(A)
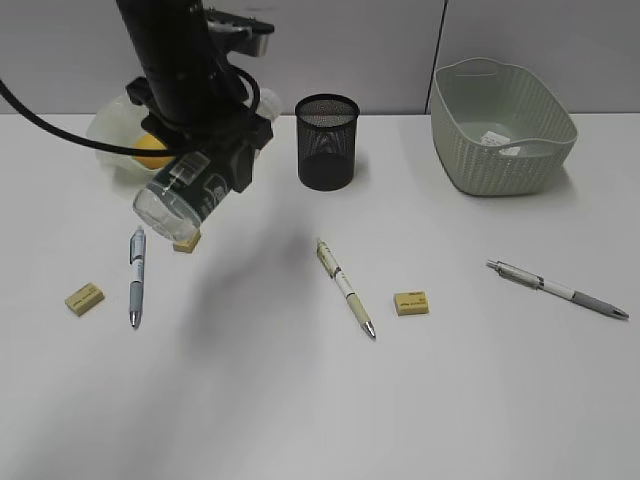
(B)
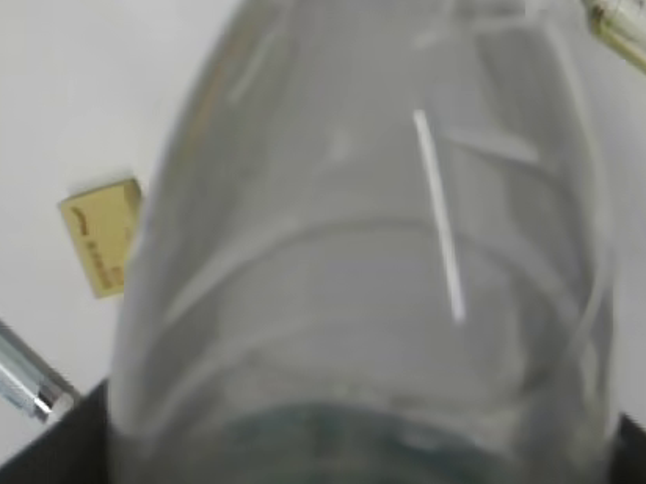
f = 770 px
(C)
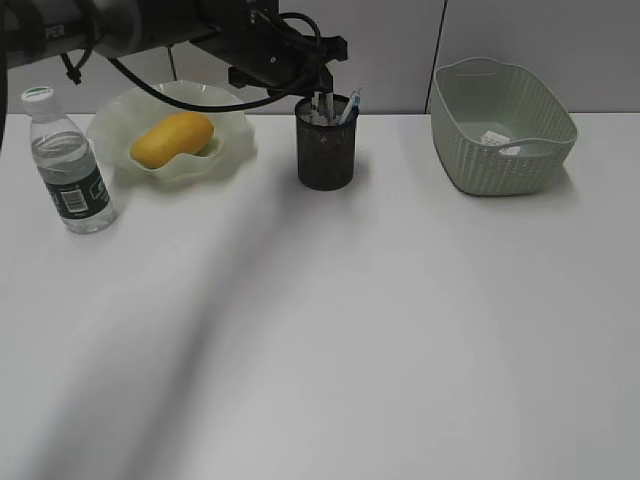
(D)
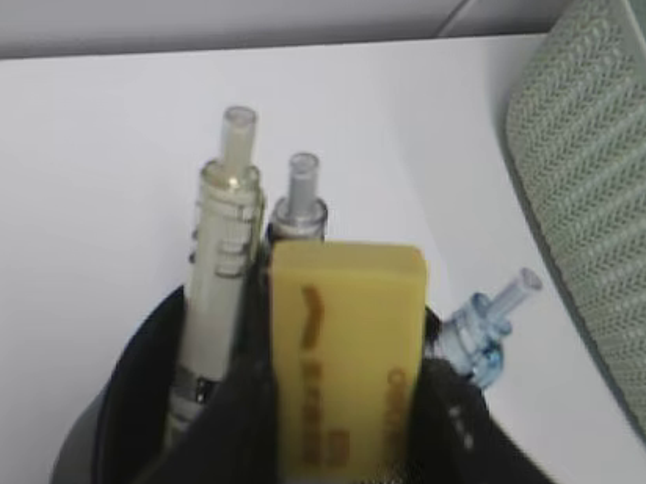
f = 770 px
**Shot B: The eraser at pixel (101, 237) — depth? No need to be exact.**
24 cm.

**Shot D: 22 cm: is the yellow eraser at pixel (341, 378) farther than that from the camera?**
Nope.

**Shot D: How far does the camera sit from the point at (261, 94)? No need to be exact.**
29 cm.

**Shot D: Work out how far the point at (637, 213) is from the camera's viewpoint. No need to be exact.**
26 cm.

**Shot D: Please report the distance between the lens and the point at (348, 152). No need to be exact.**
30 cm.

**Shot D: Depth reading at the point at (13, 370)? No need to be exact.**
22 cm.

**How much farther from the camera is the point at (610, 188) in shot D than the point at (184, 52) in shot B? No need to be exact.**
4 cm.

